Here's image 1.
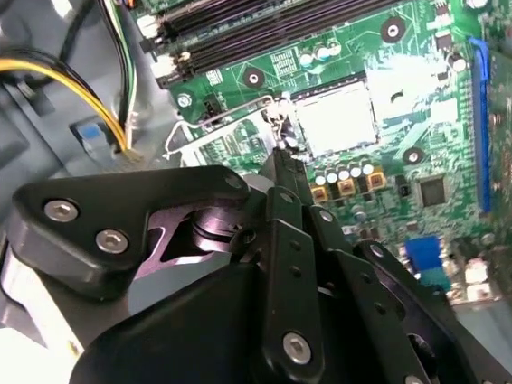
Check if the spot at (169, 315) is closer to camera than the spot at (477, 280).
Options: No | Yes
Yes
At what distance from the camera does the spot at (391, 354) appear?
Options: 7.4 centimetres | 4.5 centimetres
7.4 centimetres
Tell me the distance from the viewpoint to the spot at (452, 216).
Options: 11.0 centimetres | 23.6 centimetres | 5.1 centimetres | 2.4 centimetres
23.6 centimetres
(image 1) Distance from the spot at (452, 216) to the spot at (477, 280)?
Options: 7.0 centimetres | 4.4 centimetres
4.4 centimetres
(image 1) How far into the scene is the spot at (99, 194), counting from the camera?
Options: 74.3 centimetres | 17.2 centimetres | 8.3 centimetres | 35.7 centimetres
8.3 centimetres
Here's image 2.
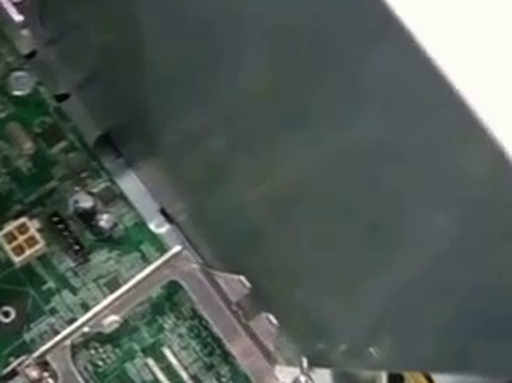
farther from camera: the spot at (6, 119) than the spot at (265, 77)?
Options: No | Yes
Yes
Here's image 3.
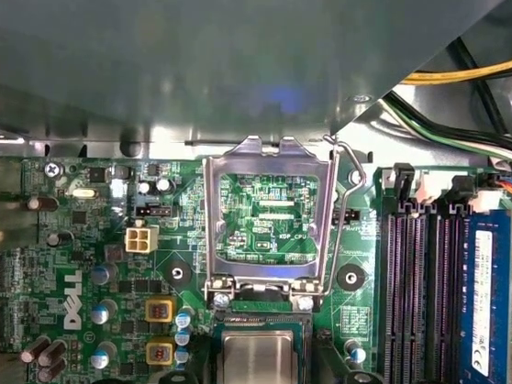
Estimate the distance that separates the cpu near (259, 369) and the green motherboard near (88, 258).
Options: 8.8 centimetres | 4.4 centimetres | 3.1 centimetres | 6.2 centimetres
8.8 centimetres
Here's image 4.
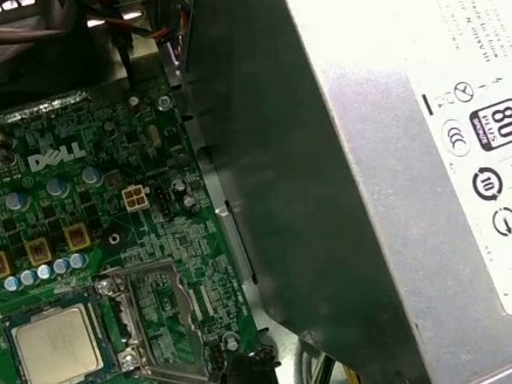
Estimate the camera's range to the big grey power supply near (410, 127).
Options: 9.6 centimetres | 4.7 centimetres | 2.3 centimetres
9.6 centimetres
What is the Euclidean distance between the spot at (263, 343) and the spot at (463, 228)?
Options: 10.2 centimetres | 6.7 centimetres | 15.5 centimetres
15.5 centimetres
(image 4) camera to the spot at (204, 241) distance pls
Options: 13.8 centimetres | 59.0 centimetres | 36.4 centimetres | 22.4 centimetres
22.4 centimetres
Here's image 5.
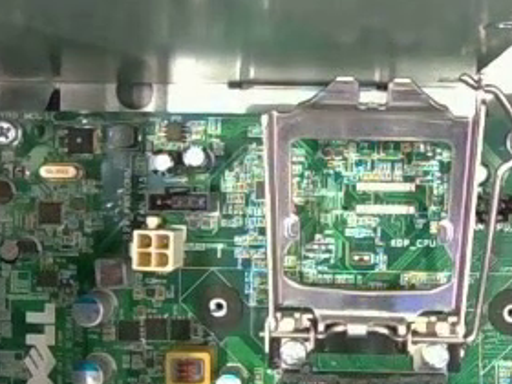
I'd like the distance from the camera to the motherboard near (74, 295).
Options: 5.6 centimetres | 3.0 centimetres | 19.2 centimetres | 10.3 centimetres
19.2 centimetres
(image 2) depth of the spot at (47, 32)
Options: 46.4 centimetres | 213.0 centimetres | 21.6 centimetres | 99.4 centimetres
21.6 centimetres
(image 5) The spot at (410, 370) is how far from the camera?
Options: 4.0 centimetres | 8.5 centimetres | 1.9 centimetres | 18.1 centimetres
18.1 centimetres
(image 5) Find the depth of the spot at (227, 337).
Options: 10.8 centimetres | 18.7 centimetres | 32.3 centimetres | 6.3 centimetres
18.7 centimetres
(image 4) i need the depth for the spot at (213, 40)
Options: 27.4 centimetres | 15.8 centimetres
15.8 centimetres
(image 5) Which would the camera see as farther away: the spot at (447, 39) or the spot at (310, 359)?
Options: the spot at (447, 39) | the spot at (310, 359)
the spot at (310, 359)
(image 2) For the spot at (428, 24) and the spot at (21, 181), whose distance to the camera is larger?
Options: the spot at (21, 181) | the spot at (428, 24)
the spot at (21, 181)
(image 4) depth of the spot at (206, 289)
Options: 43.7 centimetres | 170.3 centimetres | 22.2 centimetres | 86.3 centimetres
22.2 centimetres
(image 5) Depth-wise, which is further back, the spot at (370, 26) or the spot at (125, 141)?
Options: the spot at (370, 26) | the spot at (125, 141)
the spot at (125, 141)
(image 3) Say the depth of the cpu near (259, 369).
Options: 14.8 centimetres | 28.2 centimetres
14.8 centimetres
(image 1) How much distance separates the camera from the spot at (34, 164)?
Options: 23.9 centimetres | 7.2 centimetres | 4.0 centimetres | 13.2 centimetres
23.9 centimetres
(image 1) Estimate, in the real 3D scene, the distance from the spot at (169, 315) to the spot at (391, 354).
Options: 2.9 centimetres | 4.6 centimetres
4.6 centimetres
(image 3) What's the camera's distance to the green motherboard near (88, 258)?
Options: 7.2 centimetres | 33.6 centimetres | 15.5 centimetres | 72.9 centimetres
15.5 centimetres
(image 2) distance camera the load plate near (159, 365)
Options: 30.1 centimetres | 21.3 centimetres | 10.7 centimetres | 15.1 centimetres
21.3 centimetres
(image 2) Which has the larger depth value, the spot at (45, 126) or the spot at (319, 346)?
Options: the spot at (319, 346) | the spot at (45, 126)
the spot at (45, 126)
